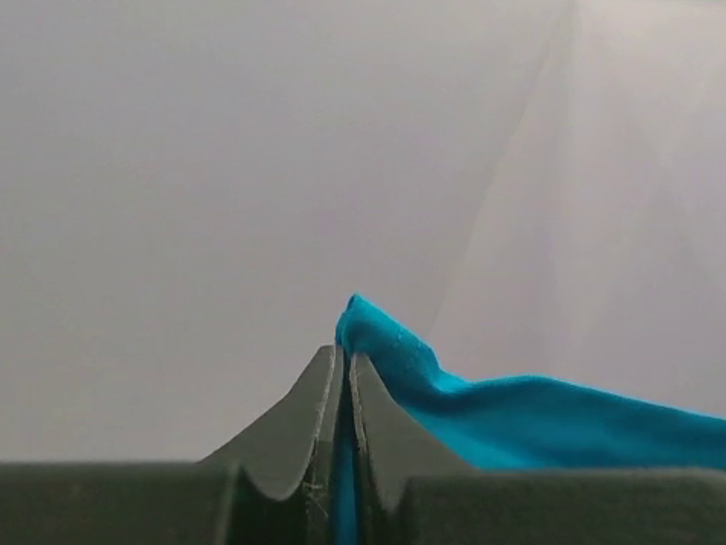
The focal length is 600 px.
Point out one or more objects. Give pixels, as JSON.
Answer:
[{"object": "cloth", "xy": [482, 412]}]

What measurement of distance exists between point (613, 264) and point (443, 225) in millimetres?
264

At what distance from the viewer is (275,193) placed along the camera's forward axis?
2.429 ft

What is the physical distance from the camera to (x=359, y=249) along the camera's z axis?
0.873 meters

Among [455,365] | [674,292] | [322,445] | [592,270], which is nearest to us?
[322,445]

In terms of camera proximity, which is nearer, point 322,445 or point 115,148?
point 322,445

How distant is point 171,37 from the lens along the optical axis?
59.3 centimetres

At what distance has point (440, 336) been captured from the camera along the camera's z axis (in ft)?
3.479

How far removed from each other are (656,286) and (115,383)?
2.355 ft

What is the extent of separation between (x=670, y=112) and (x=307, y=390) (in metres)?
0.883

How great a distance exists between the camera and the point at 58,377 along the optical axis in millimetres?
644

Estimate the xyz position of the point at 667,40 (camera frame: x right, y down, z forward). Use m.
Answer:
(0.428, -0.326, 0.854)

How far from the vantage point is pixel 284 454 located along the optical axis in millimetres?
81

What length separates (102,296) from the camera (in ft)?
2.112

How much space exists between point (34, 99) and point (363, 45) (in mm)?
387

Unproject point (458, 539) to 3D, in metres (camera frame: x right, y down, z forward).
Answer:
(0.005, 0.013, 0.030)

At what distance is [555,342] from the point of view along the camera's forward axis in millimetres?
915

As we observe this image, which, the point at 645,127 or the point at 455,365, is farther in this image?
the point at 455,365
